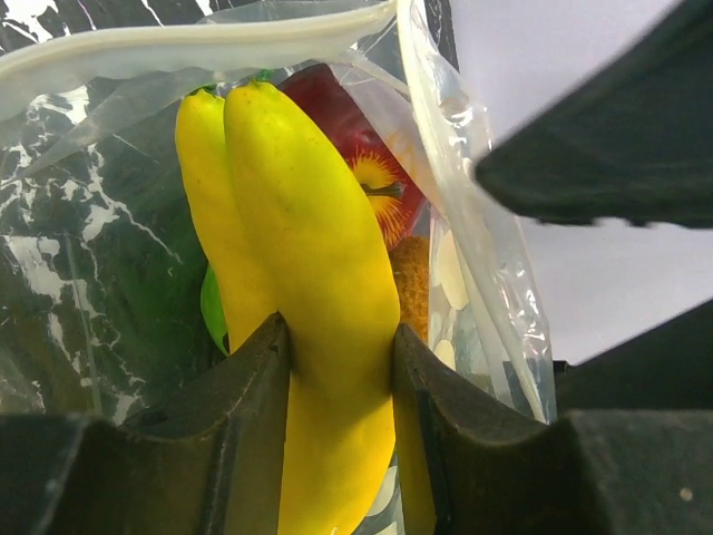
Ranking the point at (108,166) and the point at (256,411) by depth, the farther comes out as the point at (108,166).
Relative to the camera, the point at (372,474) sits at a depth of 6 inches.
The point at (353,139) is at a depth of 6 inches.
Seen from the camera, the point at (42,361) lies at a depth of 7 inches.
In terms of distance to the camera, between the point at (323,436) and the point at (52,410) the larger belongs to the point at (52,410).
